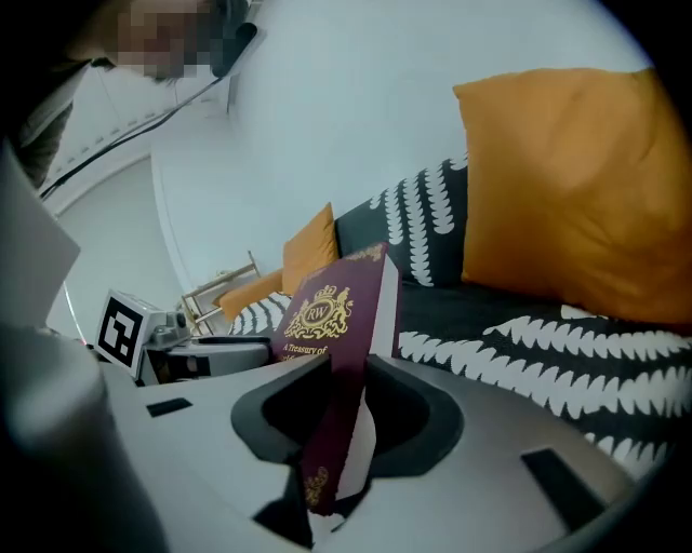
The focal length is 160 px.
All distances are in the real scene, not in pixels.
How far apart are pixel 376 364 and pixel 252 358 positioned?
12.0cm

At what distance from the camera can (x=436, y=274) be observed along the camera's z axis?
35.6 cm

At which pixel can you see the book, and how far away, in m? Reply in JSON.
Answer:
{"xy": [334, 314], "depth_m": 0.136}

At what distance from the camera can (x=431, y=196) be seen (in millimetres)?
321

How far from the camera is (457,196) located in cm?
27.4

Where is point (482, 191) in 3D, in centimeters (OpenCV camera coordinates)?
(21.1, -13.2, 19.6)

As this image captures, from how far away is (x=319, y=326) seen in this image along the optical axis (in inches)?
5.29

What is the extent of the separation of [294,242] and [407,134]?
2.206 feet

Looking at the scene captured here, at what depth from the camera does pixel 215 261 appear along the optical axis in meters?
1.24

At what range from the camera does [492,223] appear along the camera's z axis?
0.667 ft

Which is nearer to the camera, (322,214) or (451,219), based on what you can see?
(451,219)

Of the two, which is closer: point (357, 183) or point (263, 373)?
point (263, 373)

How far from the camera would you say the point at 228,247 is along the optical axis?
51.30 inches

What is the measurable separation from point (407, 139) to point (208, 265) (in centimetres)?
167.4

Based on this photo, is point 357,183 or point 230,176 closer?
point 357,183

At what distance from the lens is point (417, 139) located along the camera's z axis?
0.34 metres

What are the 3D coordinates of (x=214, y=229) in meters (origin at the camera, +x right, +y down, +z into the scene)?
(-1.216, -0.423, 1.224)

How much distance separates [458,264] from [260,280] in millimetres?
1012
